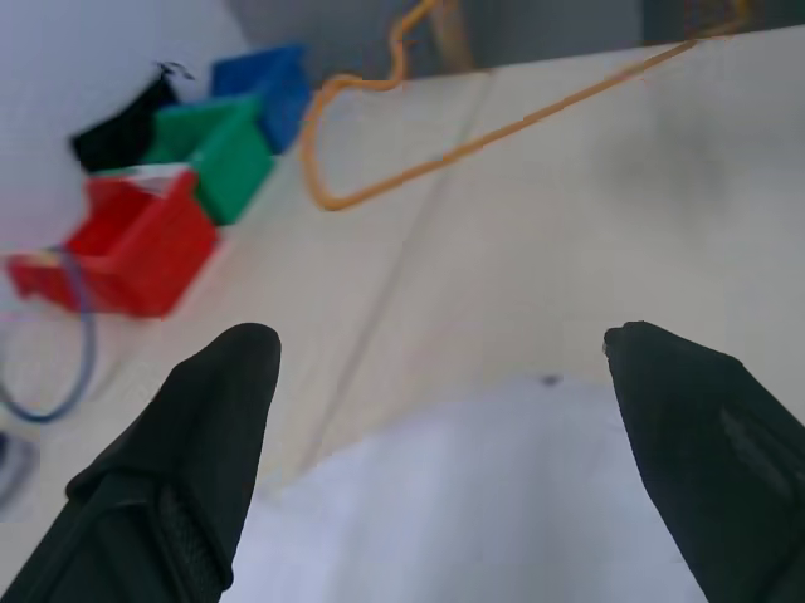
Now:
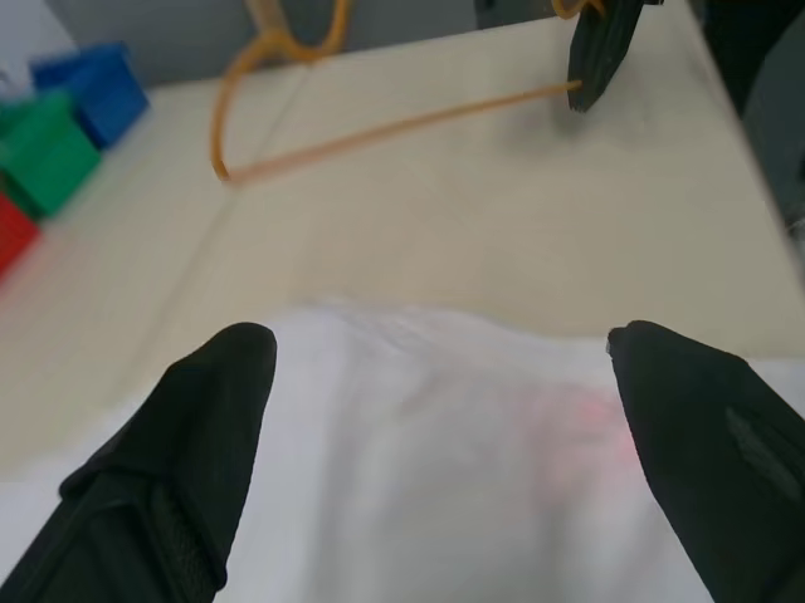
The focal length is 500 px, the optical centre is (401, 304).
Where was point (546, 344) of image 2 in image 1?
out of view
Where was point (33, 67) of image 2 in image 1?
[213, 67]
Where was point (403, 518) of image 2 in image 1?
out of view
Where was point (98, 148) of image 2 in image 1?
[274, 153]
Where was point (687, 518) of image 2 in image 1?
on the gripper
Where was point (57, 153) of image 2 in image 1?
[239, 159]
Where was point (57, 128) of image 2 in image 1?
[241, 134]
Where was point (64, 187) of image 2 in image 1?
[243, 193]
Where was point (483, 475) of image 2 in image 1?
out of view
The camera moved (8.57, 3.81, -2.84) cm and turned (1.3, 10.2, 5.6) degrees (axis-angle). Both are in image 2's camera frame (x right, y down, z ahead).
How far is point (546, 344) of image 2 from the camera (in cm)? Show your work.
In image 1: out of view, so can't triangulate
Depth ≈ 22.8 cm
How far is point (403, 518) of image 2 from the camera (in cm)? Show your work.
In image 1: out of view, so can't triangulate
Depth ≈ 18.8 cm
